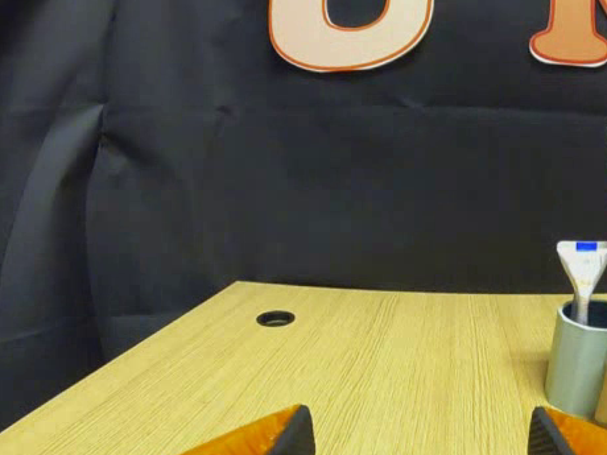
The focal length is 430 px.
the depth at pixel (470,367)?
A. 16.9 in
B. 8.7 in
A. 16.9 in
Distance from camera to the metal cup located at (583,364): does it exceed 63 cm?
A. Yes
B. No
B. No
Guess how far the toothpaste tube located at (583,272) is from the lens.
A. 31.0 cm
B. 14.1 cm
A. 31.0 cm
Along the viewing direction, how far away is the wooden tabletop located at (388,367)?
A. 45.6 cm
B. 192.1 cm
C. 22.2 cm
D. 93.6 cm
A. 45.6 cm
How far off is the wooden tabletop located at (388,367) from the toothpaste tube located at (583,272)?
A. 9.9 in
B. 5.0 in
A. 9.9 in
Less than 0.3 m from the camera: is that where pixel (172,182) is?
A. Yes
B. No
B. No
